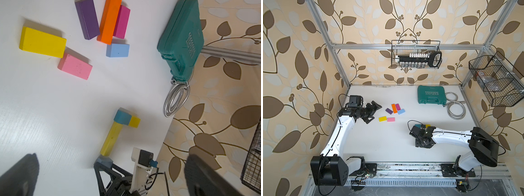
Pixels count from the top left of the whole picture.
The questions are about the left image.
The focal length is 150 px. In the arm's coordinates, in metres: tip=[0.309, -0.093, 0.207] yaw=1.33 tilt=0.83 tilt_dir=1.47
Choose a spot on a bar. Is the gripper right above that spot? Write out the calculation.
Bar: at (111, 138)
Where the gripper would land: (13, 78)
Offset right in the image ≈ 0.184 m
Offset up in the image ≈ -0.213 m
Image right, in the arm's axes = (cos(yaw), sin(yaw)) = (cos(1.33), sin(1.33)) = (0.238, 0.971)
Image up, in the arm's axes = (-sin(yaw), cos(yaw)) = (-0.971, 0.238)
Move = offset right * image right + offset up * image up = 0.184 * (0.238, 0.971) + (-0.213) * (-0.971, 0.238) = (0.251, 0.128) m
New position = tip + move = (0.309, -0.093) + (0.251, 0.128) = (0.560, 0.035) m
Distance to move = sqrt(0.251^2 + 0.128^2) = 0.282 m
Lined up (within 0.02 m)? 0.282 >= 0.02, so no
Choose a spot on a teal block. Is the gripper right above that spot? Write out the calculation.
Teal block: at (122, 117)
Where the gripper would land: (13, 78)
Offset right in the image ≈ 0.226 m
Offset up in the image ≈ -0.169 m
Image right, in the arm's axes = (cos(yaw), sin(yaw)) = (cos(1.33), sin(1.33)) = (0.238, 0.971)
Image up, in the arm's axes = (-sin(yaw), cos(yaw)) = (-0.971, 0.238)
Move = offset right * image right + offset up * image up = 0.226 * (0.238, 0.971) + (-0.169) * (-0.971, 0.238) = (0.218, 0.179) m
New position = tip + move = (0.309, -0.093) + (0.218, 0.179) = (0.527, 0.086) m
Distance to move = sqrt(0.218^2 + 0.179^2) = 0.282 m
Lined up (within 0.02 m)? 0.282 >= 0.02, so no
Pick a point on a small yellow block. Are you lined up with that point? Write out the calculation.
Small yellow block: at (135, 122)
Where the gripper would land: (13, 78)
Offset right in the image ≈ 0.287 m
Offset up in the image ≈ -0.217 m
Image right, in the arm's axes = (cos(yaw), sin(yaw)) = (cos(1.33), sin(1.33)) = (0.238, 0.971)
Image up, in the arm's axes = (-sin(yaw), cos(yaw)) = (-0.971, 0.238)
Move = offset right * image right + offset up * image up = 0.287 * (0.238, 0.971) + (-0.217) * (-0.971, 0.238) = (0.279, 0.227) m
New position = tip + move = (0.309, -0.093) + (0.279, 0.227) = (0.588, 0.134) m
Distance to move = sqrt(0.279^2 + 0.227^2) = 0.360 m
Lined up (within 0.02 m)? 0.360 >= 0.02, so no
